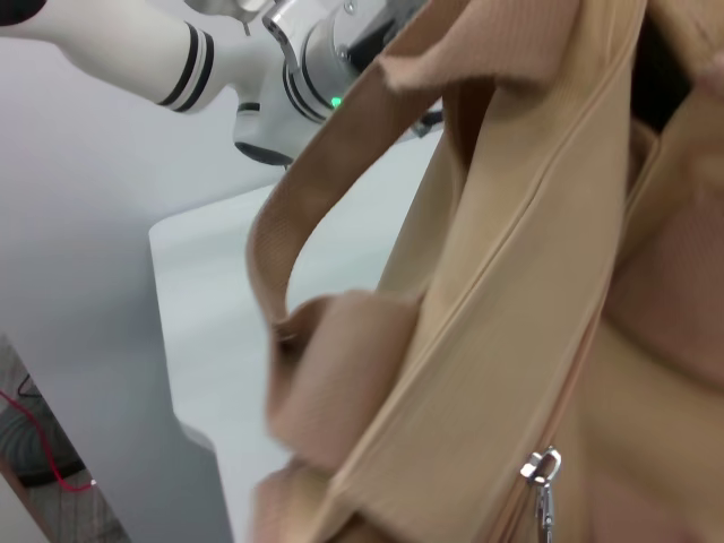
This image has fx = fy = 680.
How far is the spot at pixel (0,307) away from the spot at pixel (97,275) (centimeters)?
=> 11.6cm
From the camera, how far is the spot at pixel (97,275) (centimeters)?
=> 84.2cm
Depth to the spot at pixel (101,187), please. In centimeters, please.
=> 78.7cm
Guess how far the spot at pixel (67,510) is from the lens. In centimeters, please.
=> 143.6cm
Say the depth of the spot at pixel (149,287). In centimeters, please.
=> 87.3cm
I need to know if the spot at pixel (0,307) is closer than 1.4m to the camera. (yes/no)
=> yes
